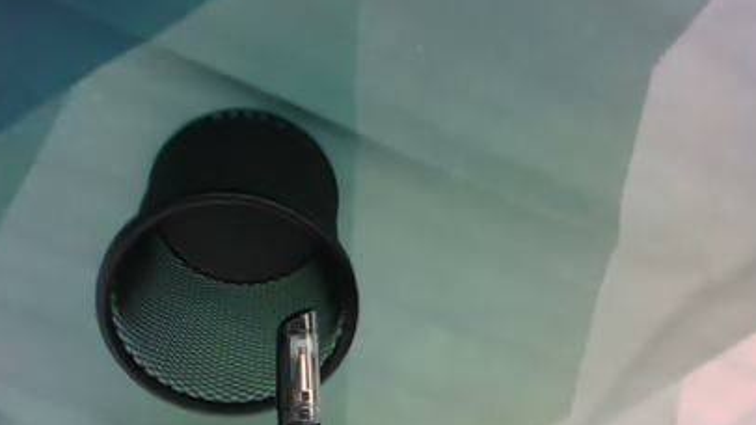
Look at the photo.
(1) Set the gripper width for the pen holder @ [224, 261]: how wide is it?
A) 8.3 centimetres
B) 5.1 centimetres
C) 13.4 centimetres
D) 3.1 centimetres
Solution: A
(2) How much does the pen holder @ [224, 261] measure along its longest side?
A) 23.2 centimetres
B) 12.1 centimetres
Solution: B
(3) What distance separates the pen holder @ [224, 261] from the camera?
A) 149.3 centimetres
B) 38.3 centimetres
C) 19.4 centimetres
D) 75.6 centimetres
Solution: B
